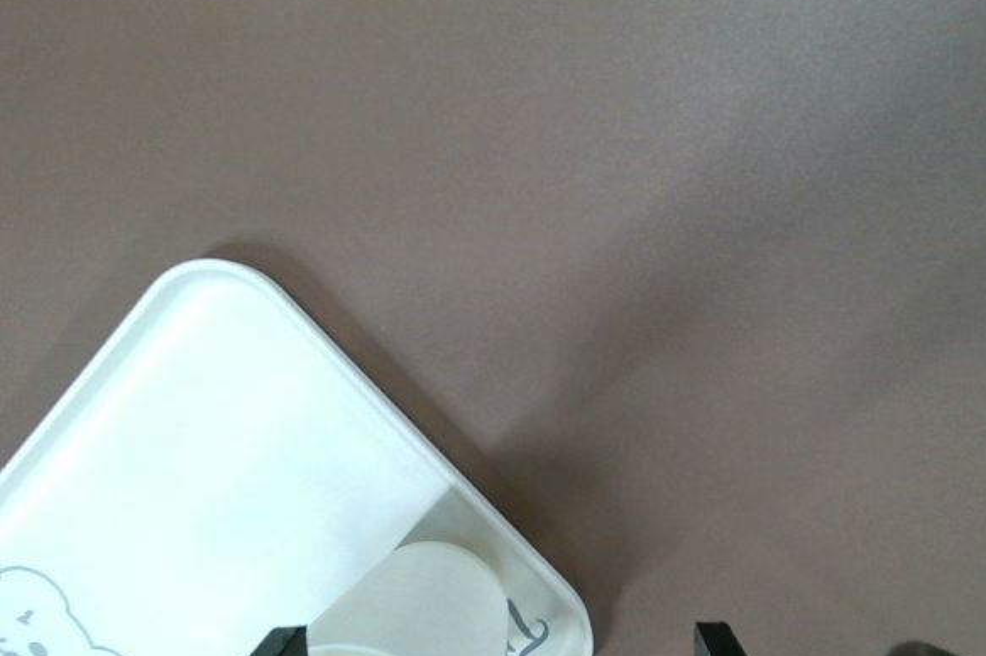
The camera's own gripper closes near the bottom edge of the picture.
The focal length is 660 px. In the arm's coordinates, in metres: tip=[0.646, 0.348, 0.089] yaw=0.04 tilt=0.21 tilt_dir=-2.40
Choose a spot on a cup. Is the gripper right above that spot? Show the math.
Cup: at (408, 648)
Spot straight below the gripper: (551, 496)
Error right in the picture: about -0.027 m
Error up in the picture: about -0.009 m
Picture right, in the arm's axes = (cos(yaw), sin(yaw)) = (cos(0.04), sin(0.04)) = (0.999, 0.040)
Picture up, in the arm's axes = (-sin(yaw), cos(yaw)) = (-0.040, 0.999)
Move = error right * picture right + error up * picture up = -0.027 * (0.999, 0.040) + (-0.009) * (-0.040, 0.999) = (-0.027, -0.010) m
Goal = tip + move = (0.646, 0.348) + (-0.027, -0.010) = (0.619, 0.338) m
Length of the move = sqrt((-0.027)^2 + (-0.010)^2) = 0.029 m
Lined up (within 0.02 m)? 0.029 >= 0.02, so no
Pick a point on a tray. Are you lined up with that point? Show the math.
Tray: at (220, 474)
Spot straight below the gripper: (551, 496)
Error right in the picture: about -0.133 m
Error up in the picture: about 0.006 m
Picture right, in the arm's axes = (cos(yaw), sin(yaw)) = (cos(0.04), sin(0.04)) = (0.999, 0.040)
Picture up, in the arm's axes = (-sin(yaw), cos(yaw)) = (-0.040, 0.999)
Move = error right * picture right + error up * picture up = -0.133 * (0.999, 0.040) + 0.006 * (-0.040, 0.999) = (-0.133, 0.001) m
Goal = tip + move = (0.646, 0.348) + (-0.133, 0.001) = (0.513, 0.349) m
Length of the move = sqrt((-0.133)^2 + 0.001^2) = 0.133 m
Lined up (within 0.02 m)? 0.133 >= 0.02, so no
